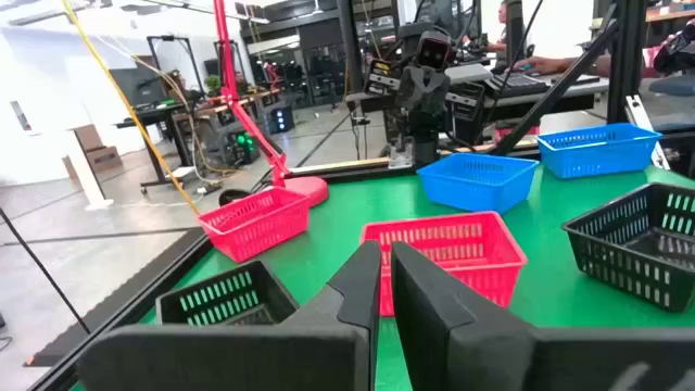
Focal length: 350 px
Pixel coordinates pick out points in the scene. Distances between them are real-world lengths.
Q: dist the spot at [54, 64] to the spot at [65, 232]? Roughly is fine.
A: ~242 cm
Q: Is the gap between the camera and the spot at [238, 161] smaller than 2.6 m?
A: no
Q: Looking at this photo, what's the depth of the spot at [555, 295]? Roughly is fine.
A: ~34 cm
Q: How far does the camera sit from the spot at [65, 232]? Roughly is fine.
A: ~350 cm
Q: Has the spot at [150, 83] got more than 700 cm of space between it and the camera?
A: no
